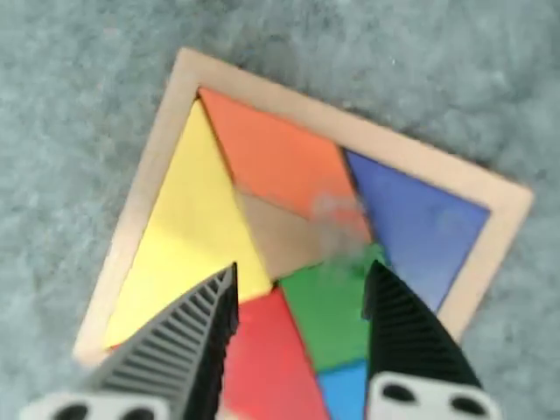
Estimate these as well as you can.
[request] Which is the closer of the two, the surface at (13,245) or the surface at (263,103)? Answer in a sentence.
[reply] The surface at (263,103) is nearer.
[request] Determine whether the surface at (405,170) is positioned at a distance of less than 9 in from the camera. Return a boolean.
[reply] True
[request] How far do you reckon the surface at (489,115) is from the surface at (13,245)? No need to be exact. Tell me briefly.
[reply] Approximately 7 in.
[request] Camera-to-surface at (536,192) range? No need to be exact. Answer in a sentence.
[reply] Its depth is about 5 in.
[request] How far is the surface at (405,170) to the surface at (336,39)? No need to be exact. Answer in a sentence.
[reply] The distance is about 2 in.
